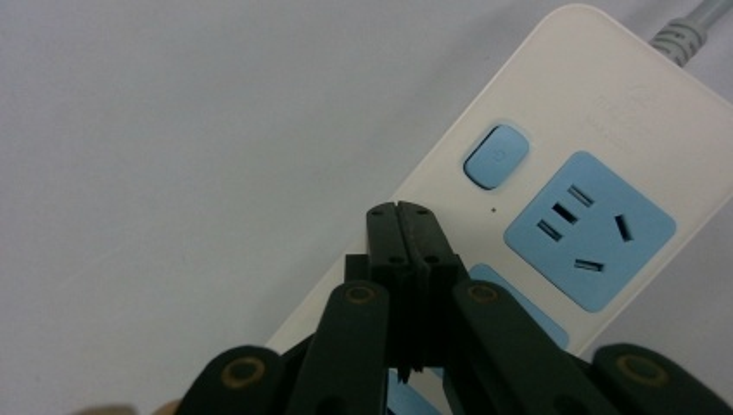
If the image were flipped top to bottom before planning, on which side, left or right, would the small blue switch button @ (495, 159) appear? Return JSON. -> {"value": "right"}
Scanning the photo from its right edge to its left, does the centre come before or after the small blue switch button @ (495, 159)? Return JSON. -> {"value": "after"}
